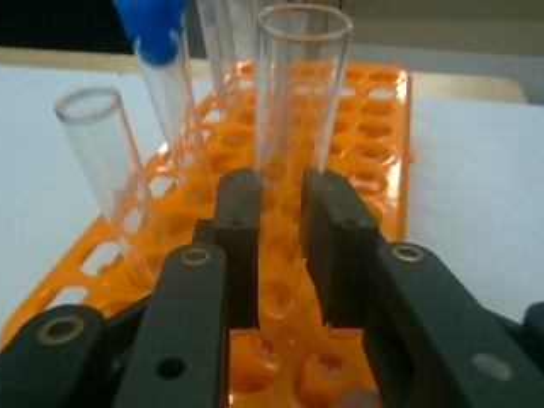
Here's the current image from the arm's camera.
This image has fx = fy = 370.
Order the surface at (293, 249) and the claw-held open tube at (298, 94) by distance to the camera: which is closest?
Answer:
The claw-held open tube at (298, 94) sits closer.
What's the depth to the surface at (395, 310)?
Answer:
Somewhere near 0.066 meters.
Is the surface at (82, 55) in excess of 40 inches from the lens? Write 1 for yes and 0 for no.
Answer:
0
